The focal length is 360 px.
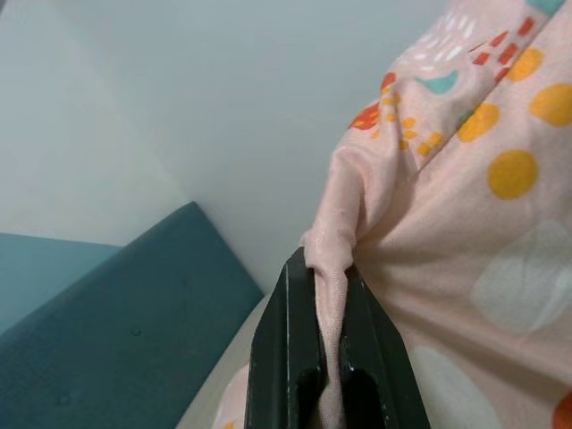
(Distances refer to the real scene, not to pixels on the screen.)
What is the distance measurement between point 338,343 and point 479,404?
0.049m

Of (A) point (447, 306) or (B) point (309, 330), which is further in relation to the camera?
(A) point (447, 306)

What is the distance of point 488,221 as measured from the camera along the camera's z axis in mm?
94

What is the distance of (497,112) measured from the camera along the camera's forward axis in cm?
9.5

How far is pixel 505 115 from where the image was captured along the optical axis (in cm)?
9.3

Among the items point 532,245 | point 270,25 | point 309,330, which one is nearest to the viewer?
point 309,330

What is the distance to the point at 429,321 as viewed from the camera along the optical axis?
0.099 m

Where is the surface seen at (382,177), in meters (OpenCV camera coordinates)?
(0.027, -0.009, 0.100)

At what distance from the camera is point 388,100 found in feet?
0.405

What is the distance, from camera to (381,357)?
7.0cm

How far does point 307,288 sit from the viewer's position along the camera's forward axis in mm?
82

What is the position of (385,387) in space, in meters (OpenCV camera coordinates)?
(0.018, 0.032, 0.064)

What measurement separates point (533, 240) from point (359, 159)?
5.0cm

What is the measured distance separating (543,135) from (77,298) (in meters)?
1.008

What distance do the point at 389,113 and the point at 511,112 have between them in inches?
1.39

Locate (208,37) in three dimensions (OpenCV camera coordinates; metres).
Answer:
(-0.182, -0.403, 0.853)

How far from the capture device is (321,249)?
86 mm

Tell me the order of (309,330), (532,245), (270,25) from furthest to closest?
(270,25), (532,245), (309,330)

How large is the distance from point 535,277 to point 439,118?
5.0 centimetres

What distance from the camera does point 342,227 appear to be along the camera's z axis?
0.089 metres

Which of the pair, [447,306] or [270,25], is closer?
[447,306]
